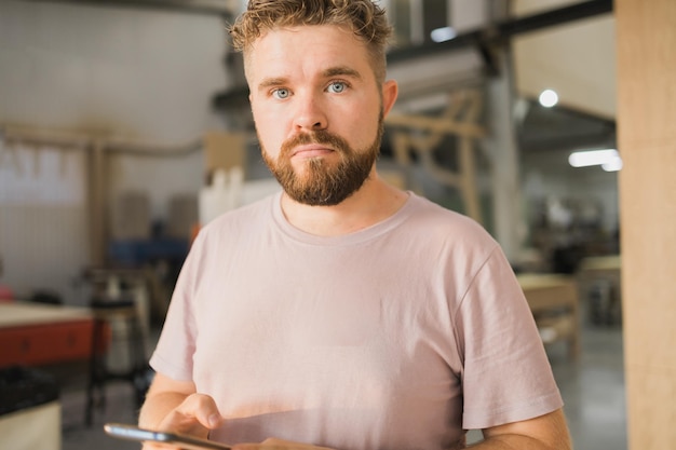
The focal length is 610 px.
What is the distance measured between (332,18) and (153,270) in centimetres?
1009

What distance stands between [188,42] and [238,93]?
156 cm

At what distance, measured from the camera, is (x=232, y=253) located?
4.15 feet

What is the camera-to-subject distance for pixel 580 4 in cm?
729

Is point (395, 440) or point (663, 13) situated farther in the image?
point (663, 13)

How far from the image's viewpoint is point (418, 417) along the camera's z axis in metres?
1.04

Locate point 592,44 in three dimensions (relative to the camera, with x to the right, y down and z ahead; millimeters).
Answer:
(4091, -2901, 9781)

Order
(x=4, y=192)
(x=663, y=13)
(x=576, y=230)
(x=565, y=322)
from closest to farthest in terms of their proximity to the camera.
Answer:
(x=663, y=13)
(x=565, y=322)
(x=4, y=192)
(x=576, y=230)

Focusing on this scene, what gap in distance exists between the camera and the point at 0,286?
8242 millimetres

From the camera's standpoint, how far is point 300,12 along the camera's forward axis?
107cm

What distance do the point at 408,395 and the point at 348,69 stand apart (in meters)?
0.58

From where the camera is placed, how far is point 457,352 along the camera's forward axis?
1072mm

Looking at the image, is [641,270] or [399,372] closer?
[399,372]

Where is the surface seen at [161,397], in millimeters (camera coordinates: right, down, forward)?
(-363, 355, 1250)

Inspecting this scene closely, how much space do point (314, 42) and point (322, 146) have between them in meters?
0.18

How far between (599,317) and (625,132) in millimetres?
7480

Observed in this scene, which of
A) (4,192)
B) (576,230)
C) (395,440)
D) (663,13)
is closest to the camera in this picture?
(395,440)

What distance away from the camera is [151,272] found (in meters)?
10.4

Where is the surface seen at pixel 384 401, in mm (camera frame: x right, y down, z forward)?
(79, 298, 1021)

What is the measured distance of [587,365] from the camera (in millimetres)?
6355

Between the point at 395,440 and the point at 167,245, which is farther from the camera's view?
the point at 167,245

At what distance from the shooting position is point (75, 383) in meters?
6.25

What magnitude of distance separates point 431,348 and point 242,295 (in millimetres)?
378
